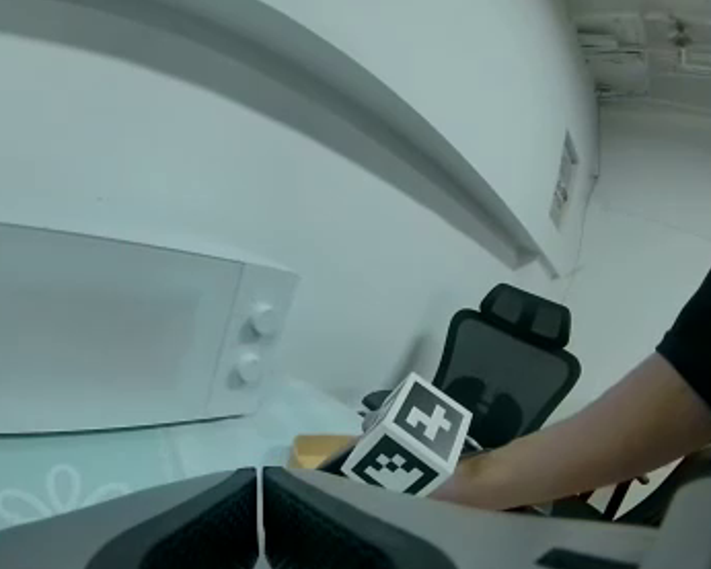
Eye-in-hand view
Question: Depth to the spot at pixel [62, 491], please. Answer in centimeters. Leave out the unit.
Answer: 17.1

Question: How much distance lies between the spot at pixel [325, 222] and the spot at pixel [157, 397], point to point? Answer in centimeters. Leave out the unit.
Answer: 69.2

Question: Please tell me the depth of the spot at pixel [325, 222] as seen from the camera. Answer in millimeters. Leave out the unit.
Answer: 905

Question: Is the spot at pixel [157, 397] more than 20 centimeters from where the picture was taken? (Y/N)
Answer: Y

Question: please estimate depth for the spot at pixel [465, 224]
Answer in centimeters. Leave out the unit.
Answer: 146.5

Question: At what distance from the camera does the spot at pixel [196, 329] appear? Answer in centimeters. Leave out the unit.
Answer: 33.0

